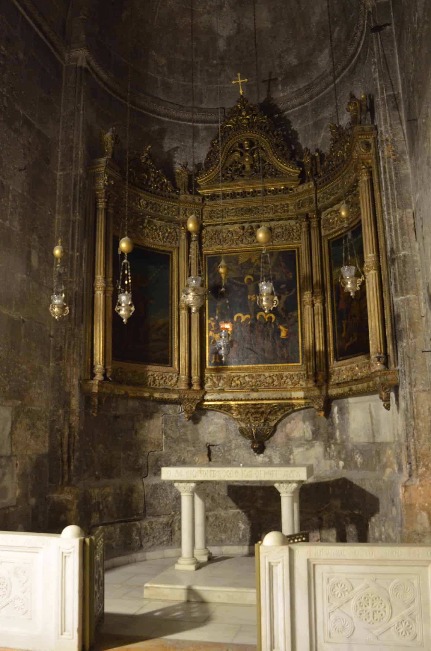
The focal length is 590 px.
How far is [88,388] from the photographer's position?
747cm

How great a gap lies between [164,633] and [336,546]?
1.86m

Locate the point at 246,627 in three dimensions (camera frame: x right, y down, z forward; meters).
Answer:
(0.27, 2.60, 5.02)

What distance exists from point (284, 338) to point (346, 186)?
2.32 metres

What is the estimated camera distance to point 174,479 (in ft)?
21.8

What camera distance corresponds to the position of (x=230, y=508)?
331 inches

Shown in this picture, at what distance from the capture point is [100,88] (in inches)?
346

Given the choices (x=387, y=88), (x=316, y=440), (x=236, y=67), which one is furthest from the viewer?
(x=236, y=67)

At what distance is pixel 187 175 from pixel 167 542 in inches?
218

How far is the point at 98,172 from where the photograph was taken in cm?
820

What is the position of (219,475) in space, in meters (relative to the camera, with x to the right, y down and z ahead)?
(0.05, 1.69, 6.57)

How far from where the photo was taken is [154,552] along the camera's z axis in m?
8.02

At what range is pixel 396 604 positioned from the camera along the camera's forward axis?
3.81 meters

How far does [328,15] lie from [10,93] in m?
5.06

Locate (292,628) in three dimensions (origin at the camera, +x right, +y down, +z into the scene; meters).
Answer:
(0.51, 2.00, 3.86)

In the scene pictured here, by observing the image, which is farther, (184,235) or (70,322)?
(184,235)

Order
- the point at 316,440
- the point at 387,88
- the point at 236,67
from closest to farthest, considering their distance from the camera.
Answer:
the point at 387,88, the point at 316,440, the point at 236,67

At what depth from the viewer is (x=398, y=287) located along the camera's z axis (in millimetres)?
6465

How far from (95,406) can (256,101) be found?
5.84 meters

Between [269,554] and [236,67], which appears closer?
[269,554]

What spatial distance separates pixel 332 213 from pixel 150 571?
5.46 m

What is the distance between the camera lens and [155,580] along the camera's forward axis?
19.9ft

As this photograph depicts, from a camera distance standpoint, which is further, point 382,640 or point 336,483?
point 336,483
